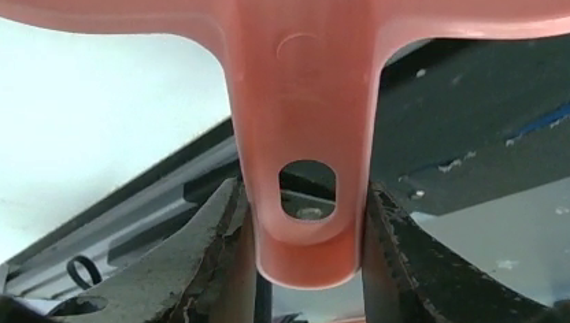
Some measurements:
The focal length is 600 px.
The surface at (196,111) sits 22 centimetres from the camera.
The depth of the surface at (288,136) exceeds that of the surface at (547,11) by 2 centimetres.
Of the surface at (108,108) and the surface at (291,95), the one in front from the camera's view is the surface at (291,95).
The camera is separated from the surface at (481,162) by 26 centimetres.
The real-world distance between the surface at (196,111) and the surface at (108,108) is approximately 3 centimetres.
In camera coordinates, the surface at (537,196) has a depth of 31 centimetres.
